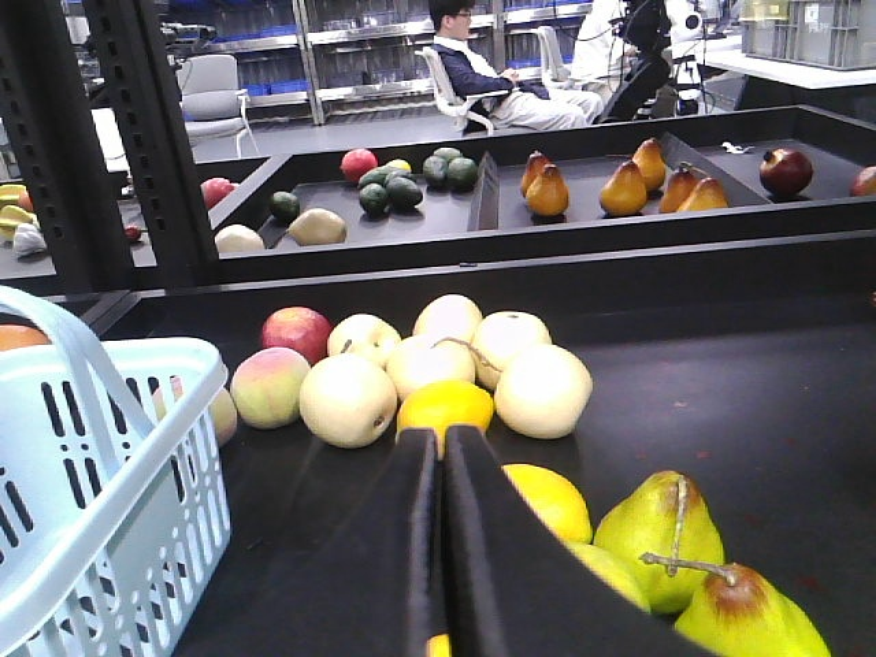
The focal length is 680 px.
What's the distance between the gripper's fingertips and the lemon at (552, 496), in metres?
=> About 0.340 metres
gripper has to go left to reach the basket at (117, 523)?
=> Yes
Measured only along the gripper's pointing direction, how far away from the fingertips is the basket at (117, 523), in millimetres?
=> About 169 millimetres
